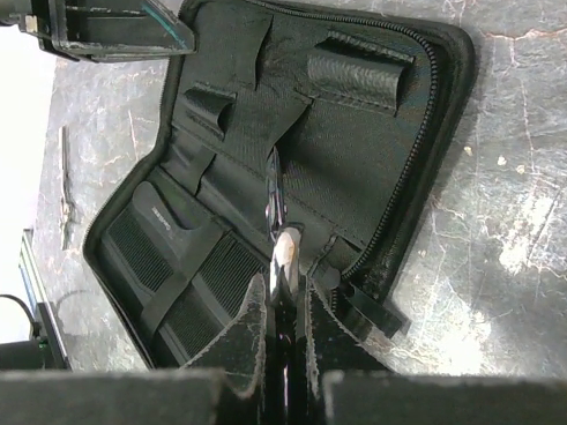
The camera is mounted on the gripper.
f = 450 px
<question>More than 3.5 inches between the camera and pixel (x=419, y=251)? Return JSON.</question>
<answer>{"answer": true}</answer>
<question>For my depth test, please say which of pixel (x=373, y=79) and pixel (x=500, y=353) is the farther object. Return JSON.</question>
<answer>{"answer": "pixel (x=373, y=79)"}</answer>
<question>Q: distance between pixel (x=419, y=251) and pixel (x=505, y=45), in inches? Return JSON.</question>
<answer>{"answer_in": 3.1}</answer>
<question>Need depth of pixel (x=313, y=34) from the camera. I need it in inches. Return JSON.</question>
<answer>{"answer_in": 8.6}</answer>
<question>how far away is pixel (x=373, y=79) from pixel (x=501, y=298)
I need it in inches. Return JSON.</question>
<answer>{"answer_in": 3.8}</answer>
